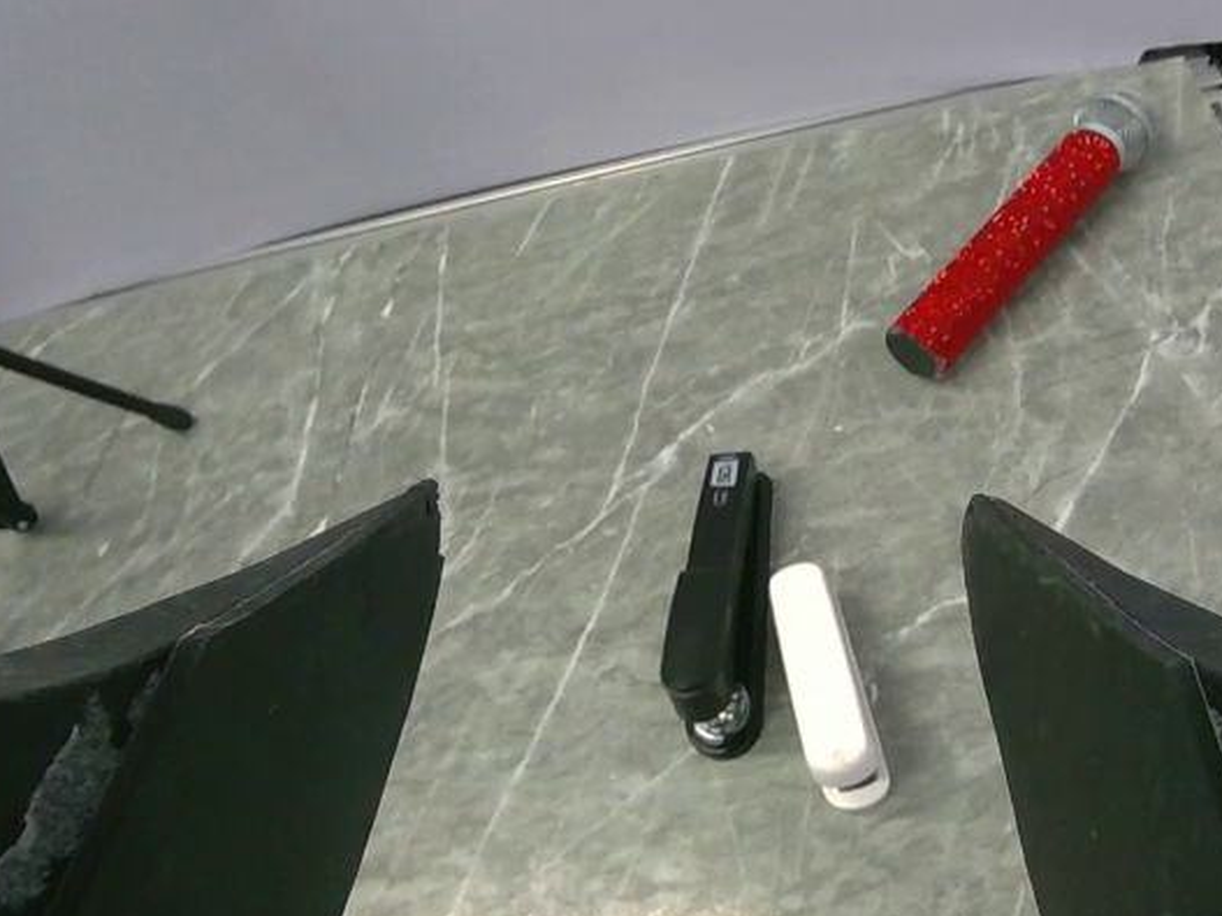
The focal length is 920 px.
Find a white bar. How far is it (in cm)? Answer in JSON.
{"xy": [828, 682], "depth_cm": 38.4}
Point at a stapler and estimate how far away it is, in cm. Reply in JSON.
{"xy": [719, 608], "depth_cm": 41.1}
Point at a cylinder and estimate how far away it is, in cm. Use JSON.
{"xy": [1009, 253], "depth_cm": 51.8}
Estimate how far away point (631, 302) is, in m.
0.628
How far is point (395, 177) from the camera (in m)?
0.769
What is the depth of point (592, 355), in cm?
60.8
